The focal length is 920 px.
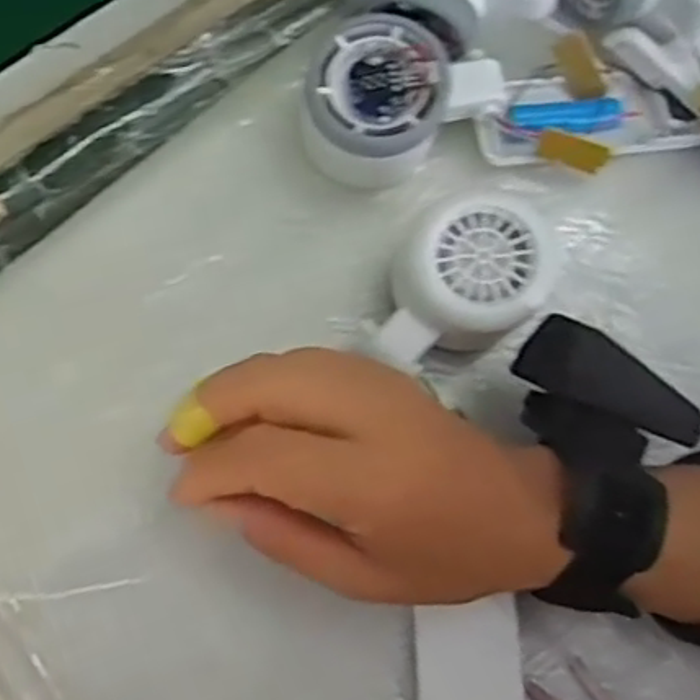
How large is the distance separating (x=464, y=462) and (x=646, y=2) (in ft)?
0.734

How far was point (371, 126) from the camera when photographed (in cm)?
36.9

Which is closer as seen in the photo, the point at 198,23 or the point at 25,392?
the point at 25,392

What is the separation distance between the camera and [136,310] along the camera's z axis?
0.400 m

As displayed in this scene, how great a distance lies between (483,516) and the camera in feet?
1.020

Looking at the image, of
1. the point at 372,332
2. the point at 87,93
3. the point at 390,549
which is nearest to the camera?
the point at 390,549

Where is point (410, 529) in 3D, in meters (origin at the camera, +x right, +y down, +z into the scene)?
(0.018, 0.057, 0.300)

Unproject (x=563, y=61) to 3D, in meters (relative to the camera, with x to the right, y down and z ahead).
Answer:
(0.093, -0.128, 0.421)

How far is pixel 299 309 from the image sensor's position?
15.82 inches

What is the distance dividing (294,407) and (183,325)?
123 millimetres

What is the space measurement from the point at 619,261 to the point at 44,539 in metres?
0.264

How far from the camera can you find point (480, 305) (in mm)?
358

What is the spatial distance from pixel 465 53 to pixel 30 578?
28.4cm

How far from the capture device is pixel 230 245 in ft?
1.330

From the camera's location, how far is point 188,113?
1.360 feet

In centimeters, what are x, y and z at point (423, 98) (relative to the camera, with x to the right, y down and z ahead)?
(2.8, -10.0, 37.1)

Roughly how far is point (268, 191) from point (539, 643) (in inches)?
8.64

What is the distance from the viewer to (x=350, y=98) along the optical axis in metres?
0.371

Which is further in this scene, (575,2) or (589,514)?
(575,2)

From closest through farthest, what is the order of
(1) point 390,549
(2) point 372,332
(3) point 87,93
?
(1) point 390,549 → (2) point 372,332 → (3) point 87,93

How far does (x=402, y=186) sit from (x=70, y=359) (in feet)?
0.528

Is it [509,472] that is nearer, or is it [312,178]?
[509,472]

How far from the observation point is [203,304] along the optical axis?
0.405 m
